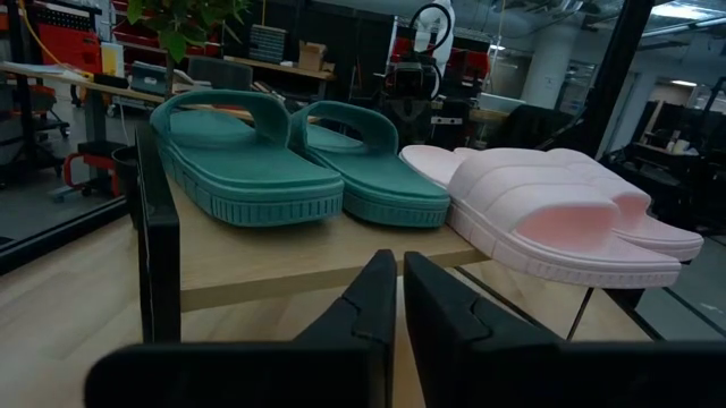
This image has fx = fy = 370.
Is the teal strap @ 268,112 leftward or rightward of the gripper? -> Left
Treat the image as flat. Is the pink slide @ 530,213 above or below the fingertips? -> Above
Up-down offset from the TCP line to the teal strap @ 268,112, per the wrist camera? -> 2.4 centimeters up
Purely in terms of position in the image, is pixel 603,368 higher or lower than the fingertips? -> Lower
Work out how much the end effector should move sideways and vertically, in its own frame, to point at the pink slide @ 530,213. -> 8.7 centimeters right and 2.2 centimeters down
